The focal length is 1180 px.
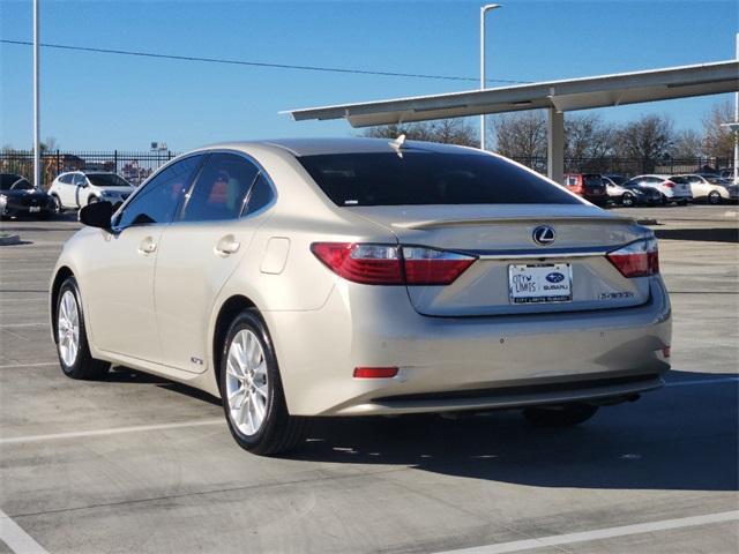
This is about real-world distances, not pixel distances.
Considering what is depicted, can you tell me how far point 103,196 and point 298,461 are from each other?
34.8 m

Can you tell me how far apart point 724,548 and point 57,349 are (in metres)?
6.05

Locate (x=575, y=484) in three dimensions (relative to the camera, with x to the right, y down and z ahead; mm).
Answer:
(952, 957, 5449)

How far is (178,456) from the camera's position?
5.96 metres

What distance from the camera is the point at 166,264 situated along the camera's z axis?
266 inches

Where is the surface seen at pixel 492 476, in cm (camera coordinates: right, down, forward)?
(58, 94, 559)

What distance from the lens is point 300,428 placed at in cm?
576

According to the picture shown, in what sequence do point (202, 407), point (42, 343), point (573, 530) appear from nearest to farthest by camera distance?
point (573, 530)
point (202, 407)
point (42, 343)

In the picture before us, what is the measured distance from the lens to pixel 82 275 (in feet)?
25.8

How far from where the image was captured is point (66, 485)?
5.40m

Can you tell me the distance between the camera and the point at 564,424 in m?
6.79

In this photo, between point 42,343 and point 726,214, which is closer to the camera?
point 42,343

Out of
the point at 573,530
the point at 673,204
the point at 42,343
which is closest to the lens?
the point at 573,530

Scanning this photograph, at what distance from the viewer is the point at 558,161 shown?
3547cm

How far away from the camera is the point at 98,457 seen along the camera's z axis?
5941 millimetres

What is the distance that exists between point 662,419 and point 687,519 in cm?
212

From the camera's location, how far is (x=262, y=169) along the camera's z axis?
20.8 ft

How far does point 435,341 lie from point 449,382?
212 mm

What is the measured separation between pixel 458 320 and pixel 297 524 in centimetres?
120

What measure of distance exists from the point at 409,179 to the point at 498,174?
0.57m

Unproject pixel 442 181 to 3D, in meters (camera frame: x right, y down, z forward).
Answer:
(0.39, -0.50, 6.21)

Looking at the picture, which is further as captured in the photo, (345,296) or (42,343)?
(42,343)

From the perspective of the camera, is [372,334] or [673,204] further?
[673,204]
